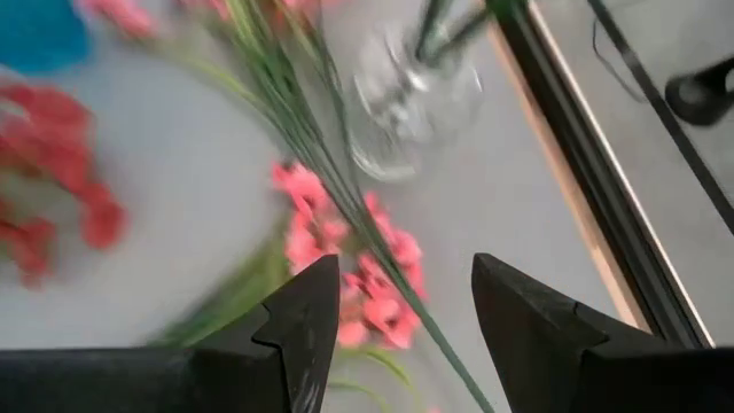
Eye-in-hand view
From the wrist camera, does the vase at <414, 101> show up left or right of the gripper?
Right.
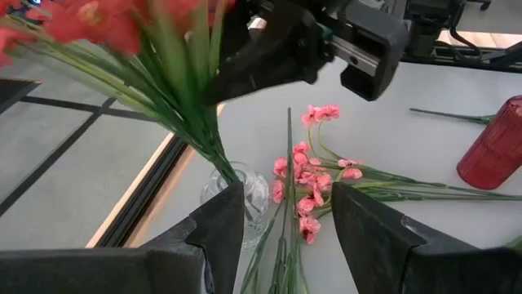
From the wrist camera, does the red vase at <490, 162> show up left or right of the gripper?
Right.
